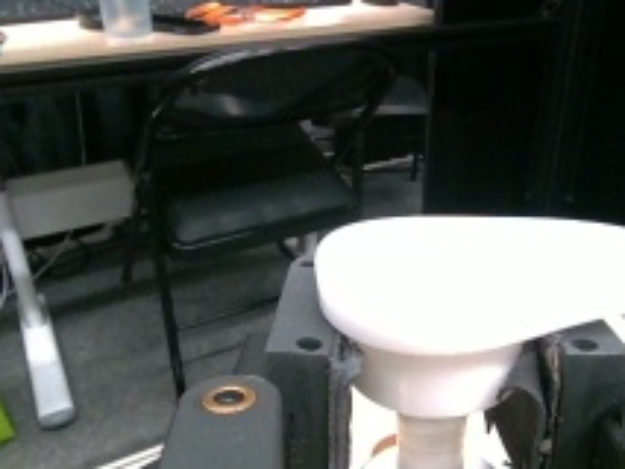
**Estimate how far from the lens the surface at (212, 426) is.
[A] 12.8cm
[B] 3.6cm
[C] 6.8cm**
C

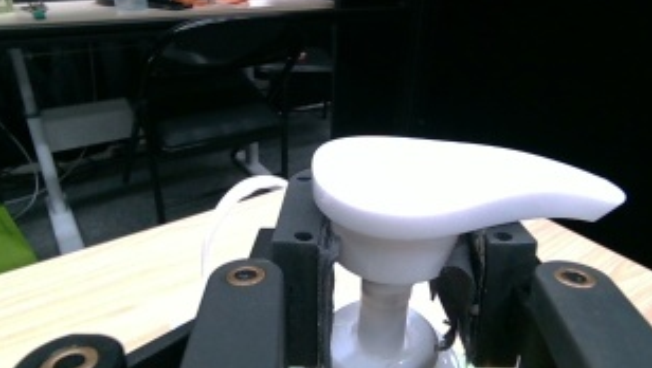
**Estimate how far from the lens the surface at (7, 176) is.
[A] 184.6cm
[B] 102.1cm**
A

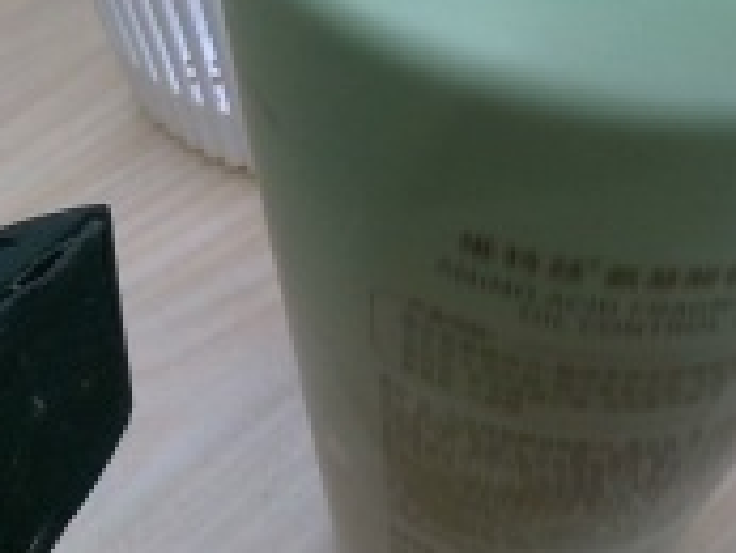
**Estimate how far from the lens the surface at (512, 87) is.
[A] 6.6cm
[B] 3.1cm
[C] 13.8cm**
A

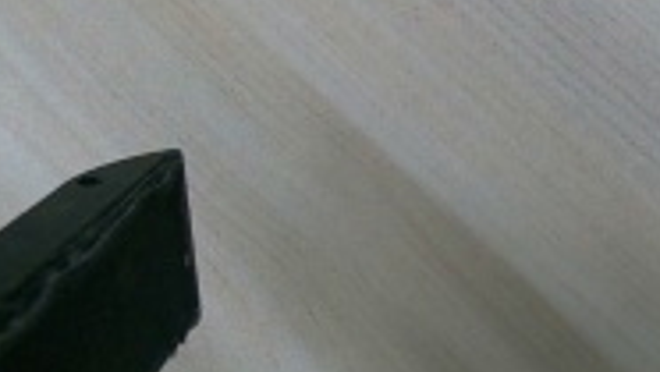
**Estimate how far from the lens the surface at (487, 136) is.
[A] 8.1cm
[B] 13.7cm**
B

